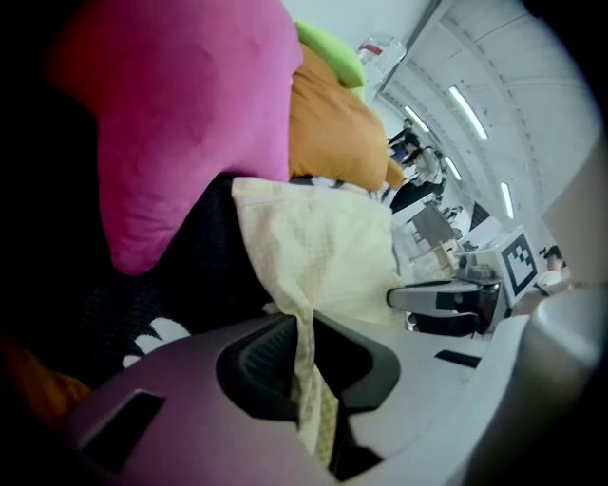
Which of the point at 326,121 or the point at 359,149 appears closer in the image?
the point at 326,121

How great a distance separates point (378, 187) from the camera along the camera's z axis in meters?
0.536

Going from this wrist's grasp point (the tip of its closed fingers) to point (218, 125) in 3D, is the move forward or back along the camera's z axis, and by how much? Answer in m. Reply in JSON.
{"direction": "back", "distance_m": 0.033}

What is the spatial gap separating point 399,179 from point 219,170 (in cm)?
85.3

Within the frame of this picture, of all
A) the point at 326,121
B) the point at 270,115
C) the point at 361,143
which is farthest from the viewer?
the point at 361,143

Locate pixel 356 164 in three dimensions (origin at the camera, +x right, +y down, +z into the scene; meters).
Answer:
(0.139, -0.199, 0.337)

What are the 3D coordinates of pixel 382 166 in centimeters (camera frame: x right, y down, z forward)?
(28.9, -27.3, 45.4)

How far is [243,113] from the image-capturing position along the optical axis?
0.277 ft

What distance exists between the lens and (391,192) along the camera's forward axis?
70.6 centimetres

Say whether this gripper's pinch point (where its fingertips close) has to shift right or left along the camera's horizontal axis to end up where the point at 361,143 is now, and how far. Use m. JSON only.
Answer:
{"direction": "right", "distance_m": 0.140}

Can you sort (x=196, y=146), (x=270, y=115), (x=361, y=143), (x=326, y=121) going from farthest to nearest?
(x=361, y=143) → (x=326, y=121) → (x=270, y=115) → (x=196, y=146)

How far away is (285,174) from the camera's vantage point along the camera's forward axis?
20.9cm

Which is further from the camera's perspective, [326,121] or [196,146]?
[326,121]

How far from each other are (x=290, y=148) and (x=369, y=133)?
278 millimetres

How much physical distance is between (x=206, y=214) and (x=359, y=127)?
38.8 centimetres

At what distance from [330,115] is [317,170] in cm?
11.8

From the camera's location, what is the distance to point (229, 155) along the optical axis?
0.106 m

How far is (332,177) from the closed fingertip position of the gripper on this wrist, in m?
0.304

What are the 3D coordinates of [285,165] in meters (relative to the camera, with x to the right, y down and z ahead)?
(-0.027, -0.110, 0.196)

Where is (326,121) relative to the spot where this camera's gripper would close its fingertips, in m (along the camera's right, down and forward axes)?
(0.036, -0.284, 0.120)

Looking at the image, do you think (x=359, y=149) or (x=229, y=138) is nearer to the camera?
(x=229, y=138)

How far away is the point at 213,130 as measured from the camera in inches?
3.01

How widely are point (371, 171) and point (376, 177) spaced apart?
64 mm

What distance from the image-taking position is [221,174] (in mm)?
129

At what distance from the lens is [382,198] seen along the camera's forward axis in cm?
64.3

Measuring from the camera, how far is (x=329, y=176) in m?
0.313

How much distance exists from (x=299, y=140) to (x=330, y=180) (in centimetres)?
13.6
